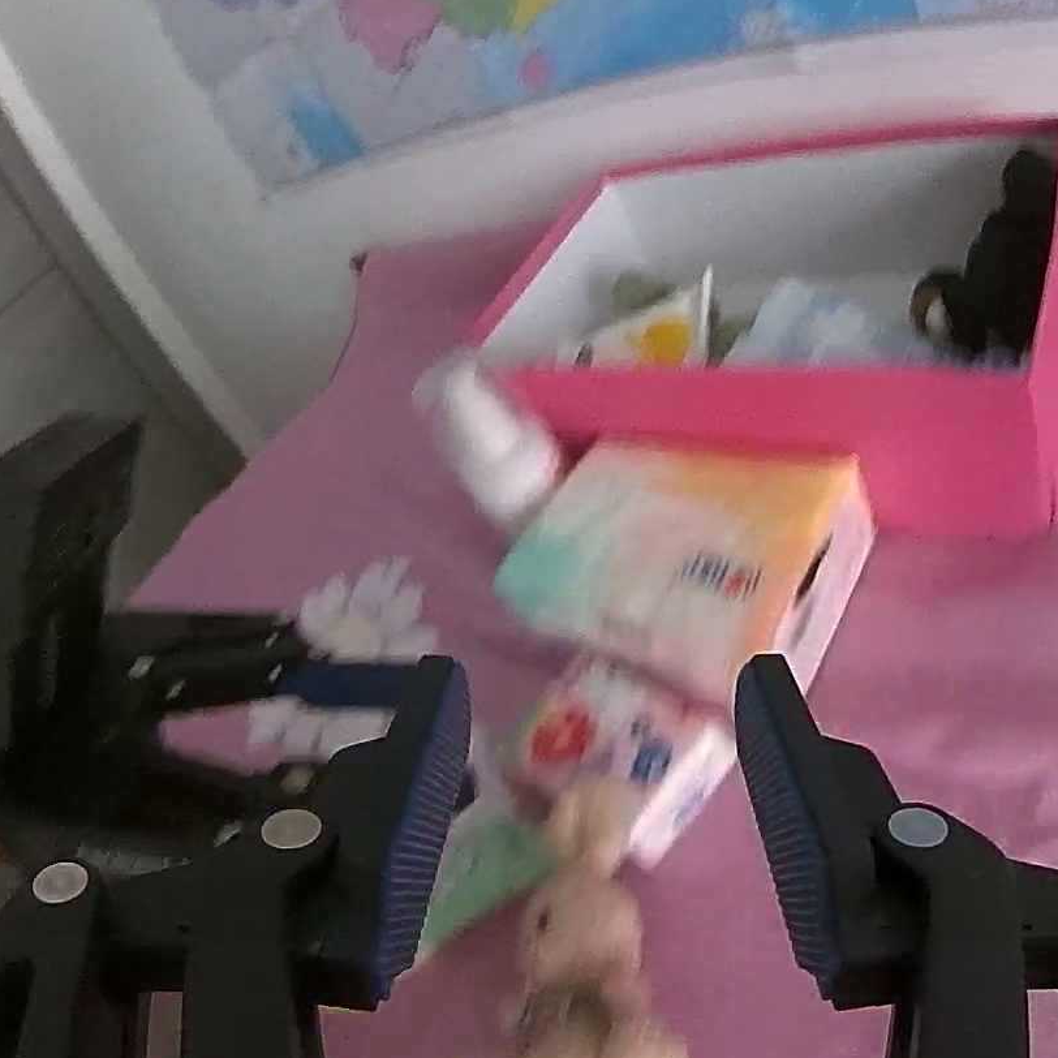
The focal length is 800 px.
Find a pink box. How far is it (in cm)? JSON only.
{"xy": [958, 451], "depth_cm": 25.7}
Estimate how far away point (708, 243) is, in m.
0.472
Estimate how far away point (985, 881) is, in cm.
6.7
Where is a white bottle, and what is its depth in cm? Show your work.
Location: (502, 451)
Edges: (454, 470), (517, 408)
Apparent span = sqrt((517 - 454)^2 + (470 - 408)^2) = 88 px
Real span ≈ 4.0 cm
Depth = focal length * real span / apparent span = 800 * 4.0 / 88 = 36.4 cm
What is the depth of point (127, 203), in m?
1.164
